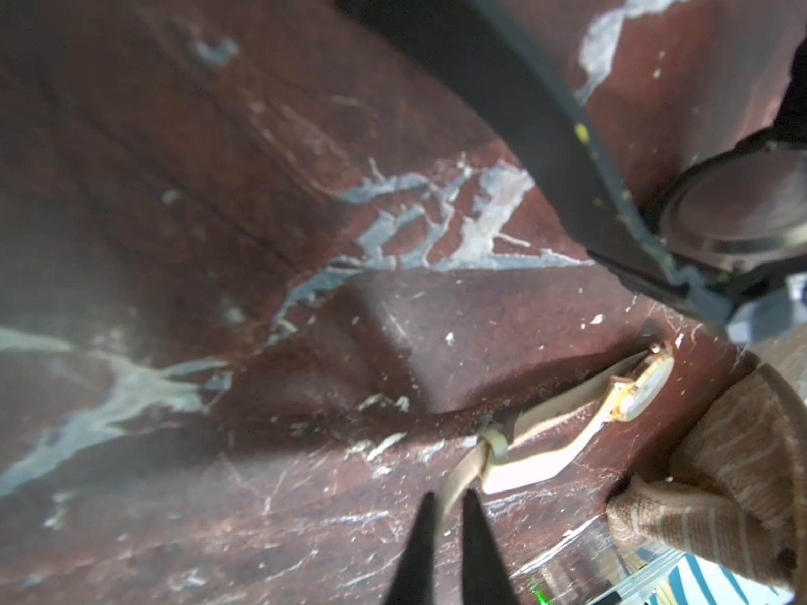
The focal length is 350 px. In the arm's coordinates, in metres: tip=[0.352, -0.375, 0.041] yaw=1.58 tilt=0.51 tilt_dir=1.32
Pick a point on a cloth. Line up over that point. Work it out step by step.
Cloth: at (752, 508)
Spot straight below the gripper: (422, 451)
Error right in the picture ~ 0.153 m
Error up in the picture ~ -0.082 m
Picture right, in the arm's axes = (cos(yaw), sin(yaw)) = (cos(1.58), sin(1.58)) = (-0.009, 1.000)
Picture up, in the arm's axes = (-sin(yaw), cos(yaw)) = (-1.000, -0.009)
Move = error right * picture right + error up * picture up = 0.153 * (-0.009, 1.000) + (-0.082) * (-1.000, -0.009) = (0.081, 0.154) m
Goal = tip + move = (0.352, -0.375) + (0.081, 0.154) = (0.433, -0.221) m
Distance to move = sqrt(0.081**2 + 0.154**2) = 0.174 m
Lined up before moving (within 0.02 m)? 0.174 >= 0.02, so no
